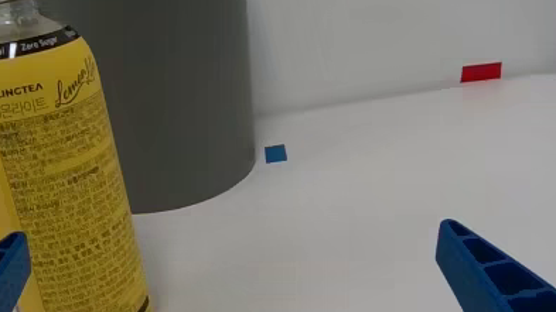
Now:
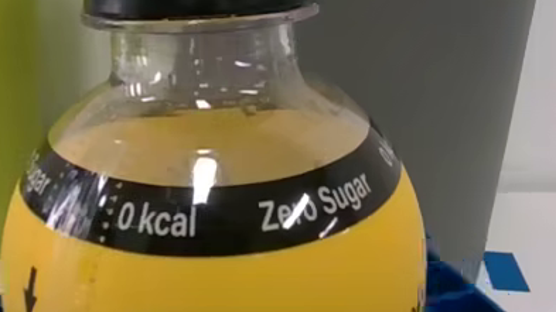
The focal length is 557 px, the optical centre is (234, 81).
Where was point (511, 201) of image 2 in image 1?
[293, 117]
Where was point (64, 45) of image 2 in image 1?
out of view
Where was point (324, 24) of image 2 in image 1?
[106, 9]
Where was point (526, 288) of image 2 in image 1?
[286, 159]
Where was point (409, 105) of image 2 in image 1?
[165, 47]
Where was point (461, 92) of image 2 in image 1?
[194, 36]
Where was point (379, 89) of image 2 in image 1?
[145, 41]
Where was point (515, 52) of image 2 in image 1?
[228, 11]
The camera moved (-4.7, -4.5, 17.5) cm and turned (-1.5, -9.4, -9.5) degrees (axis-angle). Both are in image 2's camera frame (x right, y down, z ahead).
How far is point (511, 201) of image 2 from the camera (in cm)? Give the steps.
Match in image 1: (293, 117)
Lens distortion: small
With the camera's turn undone = (293, 117) rotated by (1.5, 9.4, 9.5) degrees = (381, 121)
Shift in x = 381 - 511 = -130 px
Pixels from centre = 381 - 234 = 147 px
Depth = (focal length × move right - pixels from centre × move ahead) / shift = (557 × (-4.7) - 147 × 17.5) / (-130) = (-2617.9 - 2572.5) / (-130) = -5190.4 / (-130) = 39.9 cm
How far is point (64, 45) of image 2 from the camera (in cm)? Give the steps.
Match in image 1: out of view, so can't triangulate
Estimated depth ≈ 43.8 cm
